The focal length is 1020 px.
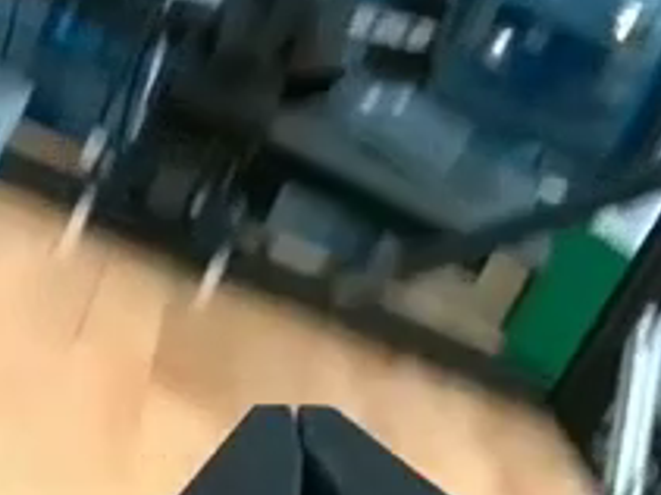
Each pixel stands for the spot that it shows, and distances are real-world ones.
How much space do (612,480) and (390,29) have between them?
37.2 centimetres

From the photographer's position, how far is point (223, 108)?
2.397 feet

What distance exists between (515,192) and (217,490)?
1305 mm

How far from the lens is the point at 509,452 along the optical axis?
728 millimetres

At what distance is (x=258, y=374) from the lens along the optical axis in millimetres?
641

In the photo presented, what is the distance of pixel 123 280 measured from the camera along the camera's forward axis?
679 millimetres

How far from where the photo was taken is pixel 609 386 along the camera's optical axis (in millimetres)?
822

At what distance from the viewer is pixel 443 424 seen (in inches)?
28.32

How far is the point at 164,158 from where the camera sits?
0.757 metres

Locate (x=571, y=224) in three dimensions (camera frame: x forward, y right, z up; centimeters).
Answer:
(77.0, 17.3, 1.7)

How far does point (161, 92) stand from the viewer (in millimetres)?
738

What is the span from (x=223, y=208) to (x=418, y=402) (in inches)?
8.10

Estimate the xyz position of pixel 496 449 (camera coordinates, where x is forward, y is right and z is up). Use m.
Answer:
(0.724, 0.113, -0.142)

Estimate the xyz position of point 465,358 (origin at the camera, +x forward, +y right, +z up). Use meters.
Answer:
(0.829, 0.104, -0.089)

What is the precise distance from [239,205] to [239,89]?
10.3cm

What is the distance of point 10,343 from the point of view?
523mm
